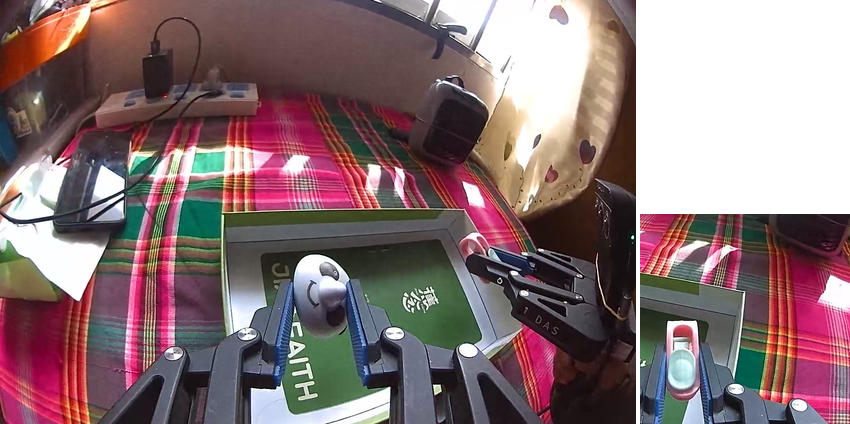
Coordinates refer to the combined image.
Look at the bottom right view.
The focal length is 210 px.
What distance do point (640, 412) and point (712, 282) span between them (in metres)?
0.171

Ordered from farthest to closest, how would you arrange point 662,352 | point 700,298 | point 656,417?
point 700,298 > point 662,352 > point 656,417

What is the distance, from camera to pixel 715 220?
292 millimetres

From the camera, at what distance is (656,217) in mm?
272

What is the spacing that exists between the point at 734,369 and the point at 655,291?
0.102 meters

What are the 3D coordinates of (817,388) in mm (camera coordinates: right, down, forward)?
(69, 62, 175)

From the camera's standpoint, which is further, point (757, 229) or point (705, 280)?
point (757, 229)

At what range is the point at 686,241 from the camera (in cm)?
25.0

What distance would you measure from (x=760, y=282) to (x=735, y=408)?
17.2cm

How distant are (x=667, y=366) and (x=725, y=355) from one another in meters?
0.074

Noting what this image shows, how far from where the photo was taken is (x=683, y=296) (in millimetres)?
176

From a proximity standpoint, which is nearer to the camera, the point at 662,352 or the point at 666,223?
the point at 662,352

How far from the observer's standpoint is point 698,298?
0.176 meters

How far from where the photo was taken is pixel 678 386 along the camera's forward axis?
98 mm

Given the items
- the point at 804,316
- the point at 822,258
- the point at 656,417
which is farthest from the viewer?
the point at 822,258

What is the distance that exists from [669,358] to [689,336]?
0.019m

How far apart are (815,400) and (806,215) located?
21.0cm

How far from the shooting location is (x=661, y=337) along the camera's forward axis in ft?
0.551

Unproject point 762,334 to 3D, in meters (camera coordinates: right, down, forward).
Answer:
(0.017, 0.014, 0.195)

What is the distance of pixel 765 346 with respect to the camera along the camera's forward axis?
188 mm

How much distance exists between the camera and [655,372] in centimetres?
8.4

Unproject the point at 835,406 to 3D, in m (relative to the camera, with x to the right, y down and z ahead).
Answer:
(0.089, 0.079, 0.168)
